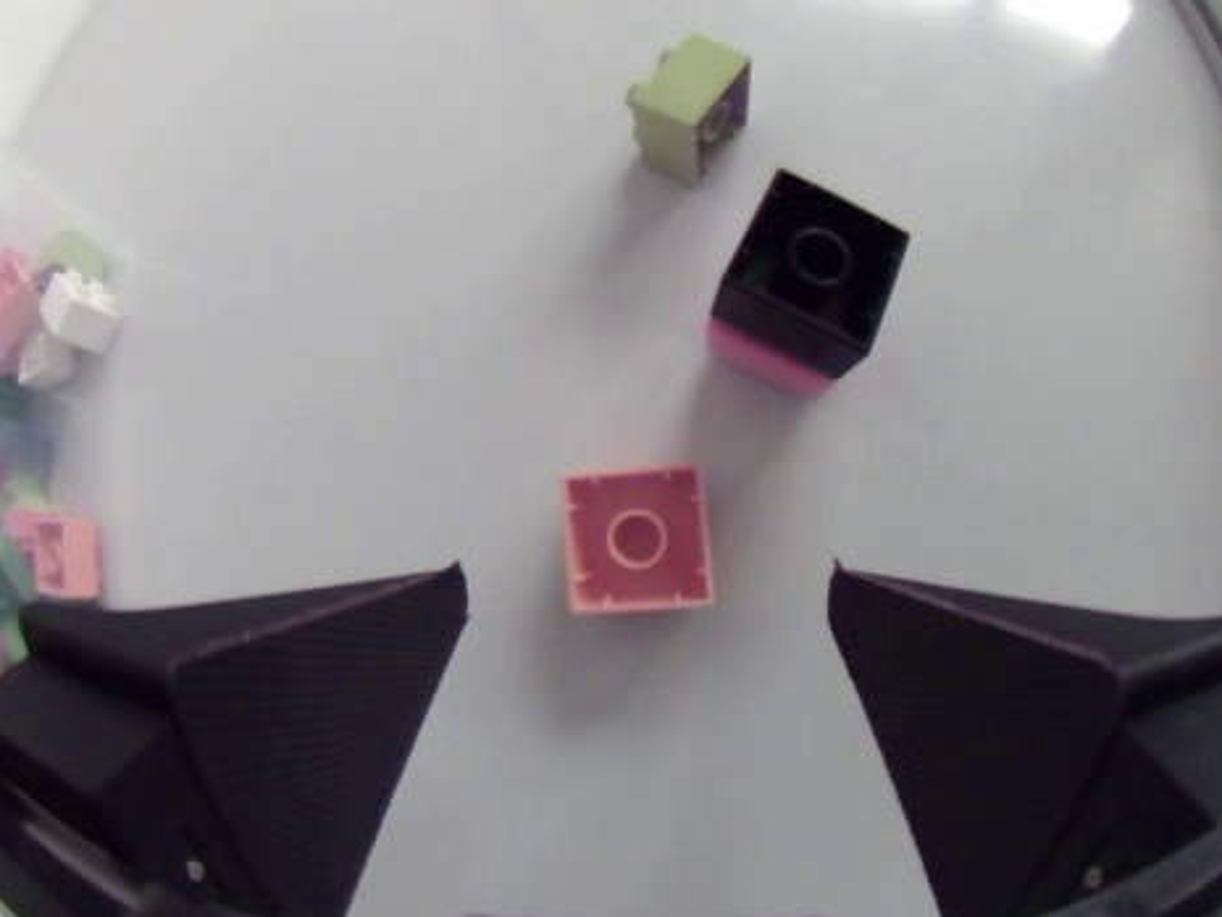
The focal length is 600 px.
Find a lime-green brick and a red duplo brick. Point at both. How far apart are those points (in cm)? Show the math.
Lime-green brick: pixel (692, 106), depth ≈ 13.5 cm
Red duplo brick: pixel (639, 542), depth ≈ 13.2 cm
Offset in the image plane ≈ 10.8 cm
Depth offset = 13.5 − 13.2 = 0.3 cm
Straight-line distance = √(offset in the image plane² + depth offset²) = √(10.8² + 0.3²) = 10.8 cm
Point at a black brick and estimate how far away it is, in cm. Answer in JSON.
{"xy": [808, 274], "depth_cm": 11.1}
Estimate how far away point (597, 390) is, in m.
0.158
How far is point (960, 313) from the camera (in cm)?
15.1
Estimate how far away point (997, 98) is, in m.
0.161
